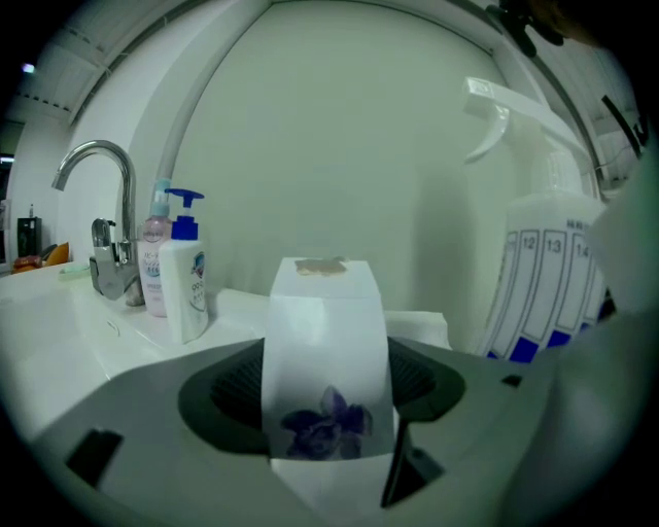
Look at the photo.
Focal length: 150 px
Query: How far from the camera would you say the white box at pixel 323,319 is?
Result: Seen from the camera, the white box at pixel 323,319 lies at a depth of 79 mm.
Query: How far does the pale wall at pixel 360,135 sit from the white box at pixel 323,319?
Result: The vector from the white box at pixel 323,319 to the pale wall at pixel 360,135 has a length of 483 mm.
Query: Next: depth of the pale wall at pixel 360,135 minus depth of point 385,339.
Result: The range offset of the pale wall at pixel 360,135 beyond point 385,339 is 277 mm.
